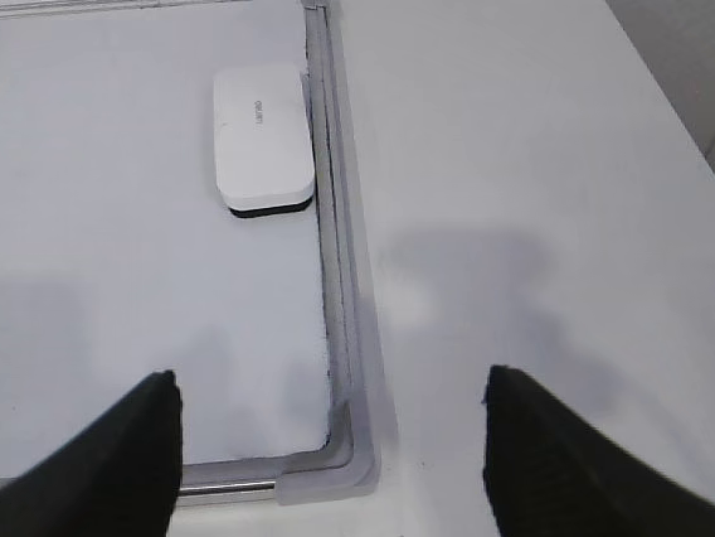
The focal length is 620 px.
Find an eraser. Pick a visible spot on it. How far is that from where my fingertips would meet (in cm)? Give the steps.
Where the fingertips would meet: at (330, 409), depth ≈ 12.1 cm
Eraser: at (262, 134), depth ≈ 39.7 cm
Ahead = object depth - fingertip depth = 39.7 - 12.1 = 27.6 cm
Right of the fingertips ≈ -4.6 cm
Down from the fingertips ≈ -11.8 cm
Distance = √(ahead² + right² + down²) = √(27.6² + (-4.6)² + (-11.8)²) = 30.4 cm
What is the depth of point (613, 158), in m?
0.43
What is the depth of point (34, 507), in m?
0.07
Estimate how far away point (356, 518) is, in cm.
30.0
